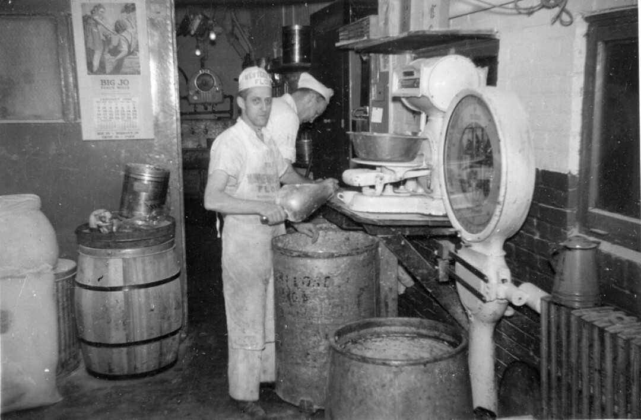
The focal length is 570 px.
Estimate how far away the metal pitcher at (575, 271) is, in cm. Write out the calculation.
Endpoints: (576, 234), (576, 308)
True size ≈ 26.0 cm
Size in the image = 308 - 234 = 74 px
Depth = focal length × true size / size in the image = 570 × 26.0 / 74 = 200.3 cm
